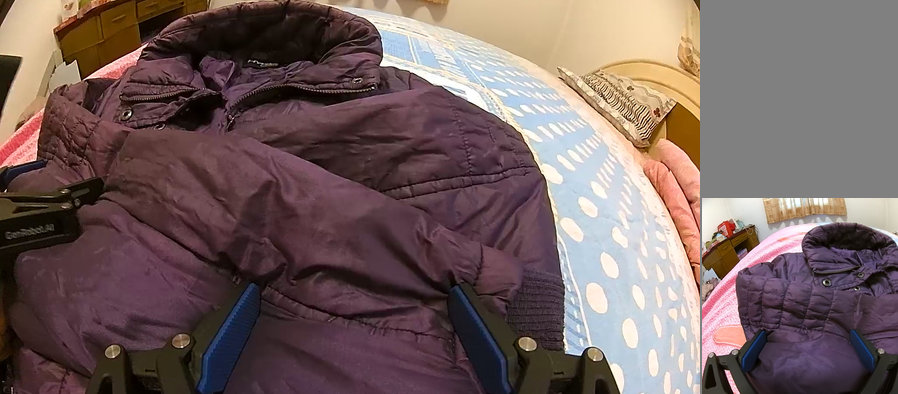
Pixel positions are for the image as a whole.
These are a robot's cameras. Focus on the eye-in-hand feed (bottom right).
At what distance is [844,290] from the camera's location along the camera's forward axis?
13.2 centimetres

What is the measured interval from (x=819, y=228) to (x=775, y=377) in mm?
242

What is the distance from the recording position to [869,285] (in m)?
0.14

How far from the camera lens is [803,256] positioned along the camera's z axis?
183 mm

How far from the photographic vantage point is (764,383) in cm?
5.7

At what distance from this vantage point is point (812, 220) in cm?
143.4

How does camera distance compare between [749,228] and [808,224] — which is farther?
[749,228]

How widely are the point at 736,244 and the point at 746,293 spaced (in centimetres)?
157.7

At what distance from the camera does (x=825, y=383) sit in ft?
0.19

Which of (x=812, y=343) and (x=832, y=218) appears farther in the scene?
(x=832, y=218)

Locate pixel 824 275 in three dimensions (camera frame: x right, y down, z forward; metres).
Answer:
(0.035, -0.031, 0.142)

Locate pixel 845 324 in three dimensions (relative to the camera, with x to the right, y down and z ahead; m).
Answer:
(0.051, 0.031, 0.102)

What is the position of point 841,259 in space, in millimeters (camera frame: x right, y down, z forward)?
(73, -68, 162)

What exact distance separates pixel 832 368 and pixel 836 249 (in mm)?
223

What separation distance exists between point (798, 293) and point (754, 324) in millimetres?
68

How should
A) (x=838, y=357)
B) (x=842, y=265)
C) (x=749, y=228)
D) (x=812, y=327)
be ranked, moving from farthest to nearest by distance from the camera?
(x=749, y=228) → (x=842, y=265) → (x=812, y=327) → (x=838, y=357)

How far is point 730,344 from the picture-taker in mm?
120

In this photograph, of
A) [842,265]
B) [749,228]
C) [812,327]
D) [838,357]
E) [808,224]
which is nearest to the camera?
[838,357]

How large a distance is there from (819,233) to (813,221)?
177.8 cm

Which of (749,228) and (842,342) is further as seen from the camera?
(749,228)

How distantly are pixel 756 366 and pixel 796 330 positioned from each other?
0.198ft

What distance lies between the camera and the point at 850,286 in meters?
0.13

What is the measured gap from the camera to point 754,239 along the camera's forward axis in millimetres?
1529
